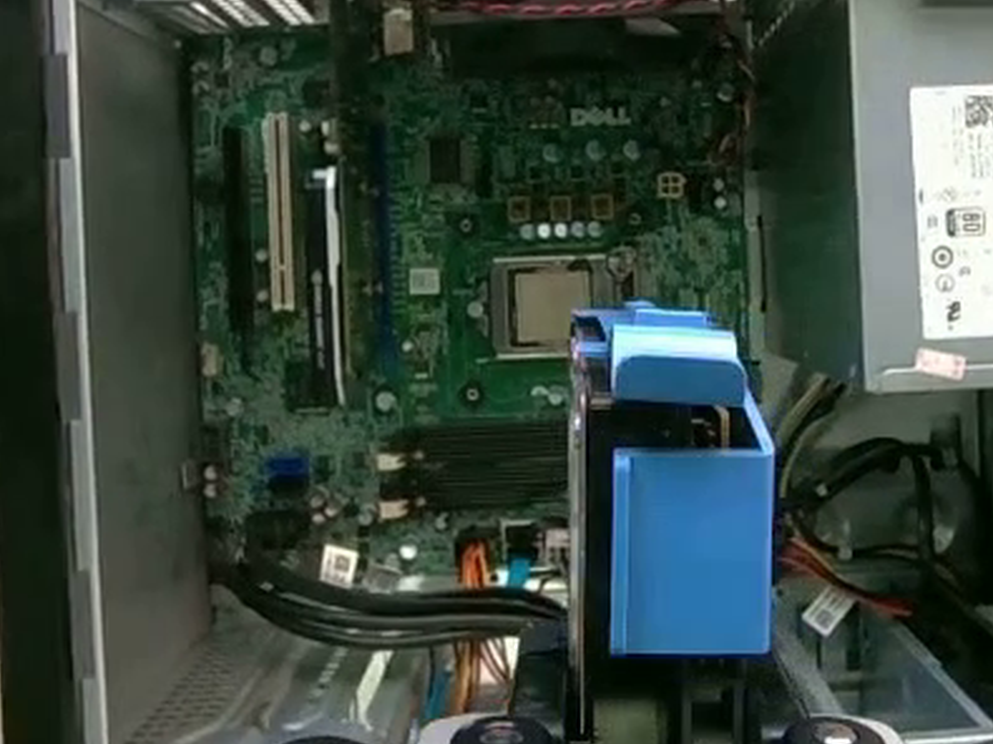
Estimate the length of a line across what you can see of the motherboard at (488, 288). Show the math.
Real size: about 24.3 cm
Opposite edges: (199, 298), (746, 281)
Size in the image = sqrt((746 - 199)^2 + (298 - 281)^2) = 547 px
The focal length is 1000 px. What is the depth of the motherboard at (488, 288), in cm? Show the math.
Depth = focal length * real size / size in the image = 1000 * 24.3 / 547 = 44.4 cm
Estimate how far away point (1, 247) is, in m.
0.281
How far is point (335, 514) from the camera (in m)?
0.430
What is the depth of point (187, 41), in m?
0.436
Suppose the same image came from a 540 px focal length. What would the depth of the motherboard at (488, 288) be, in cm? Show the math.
Depth = focal length * real size / size in the image = 540 * 24.3 / 547 = 24.0 cm
